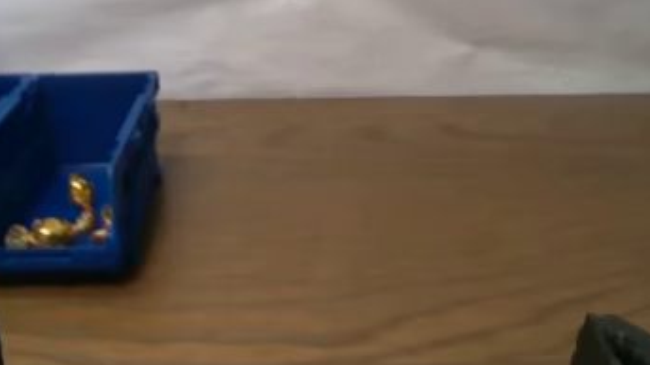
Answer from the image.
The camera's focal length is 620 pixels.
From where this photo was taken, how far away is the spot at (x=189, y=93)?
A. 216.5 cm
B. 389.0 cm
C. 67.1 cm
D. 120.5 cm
C. 67.1 cm
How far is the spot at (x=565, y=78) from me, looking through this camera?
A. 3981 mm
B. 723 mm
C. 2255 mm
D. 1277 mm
B. 723 mm
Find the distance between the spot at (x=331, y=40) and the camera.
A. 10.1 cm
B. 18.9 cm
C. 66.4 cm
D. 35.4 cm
C. 66.4 cm
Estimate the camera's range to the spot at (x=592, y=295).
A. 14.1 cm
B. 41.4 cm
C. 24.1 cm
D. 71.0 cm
B. 41.4 cm
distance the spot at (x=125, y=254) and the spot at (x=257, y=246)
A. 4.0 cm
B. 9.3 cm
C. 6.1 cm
B. 9.3 cm
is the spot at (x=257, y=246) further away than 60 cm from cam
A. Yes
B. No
B. No
